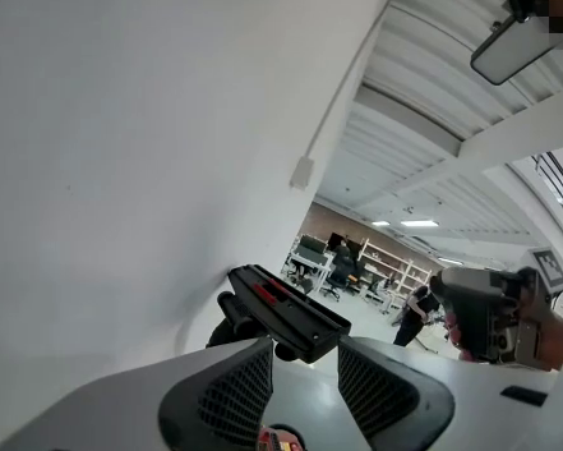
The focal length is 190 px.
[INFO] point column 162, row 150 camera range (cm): 12.3
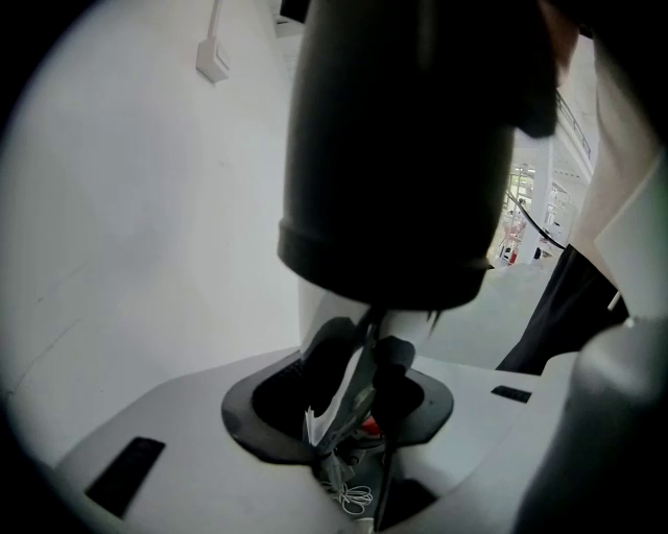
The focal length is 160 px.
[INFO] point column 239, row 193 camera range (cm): 39.4
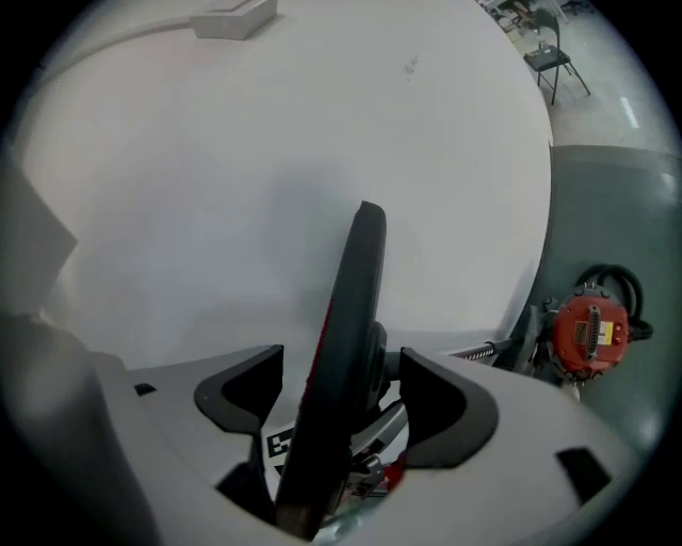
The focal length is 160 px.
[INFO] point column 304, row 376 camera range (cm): 22.7
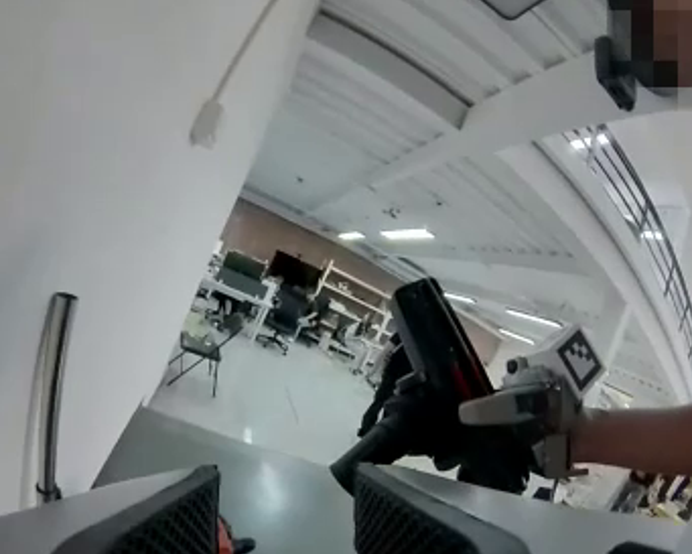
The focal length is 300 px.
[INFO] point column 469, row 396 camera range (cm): 28.5
